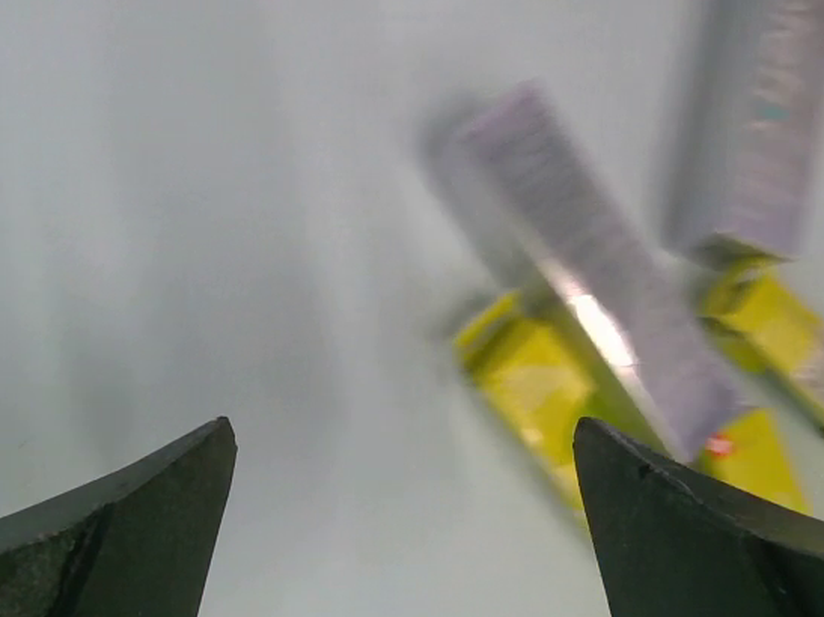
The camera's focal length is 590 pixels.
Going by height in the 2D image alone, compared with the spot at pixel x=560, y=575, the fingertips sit higher.
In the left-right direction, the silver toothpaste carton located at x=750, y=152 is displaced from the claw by 16 centimeters to the right.
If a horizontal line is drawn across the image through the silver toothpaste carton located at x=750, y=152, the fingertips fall below it.
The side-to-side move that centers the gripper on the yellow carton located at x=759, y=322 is 16 centimeters to the right.
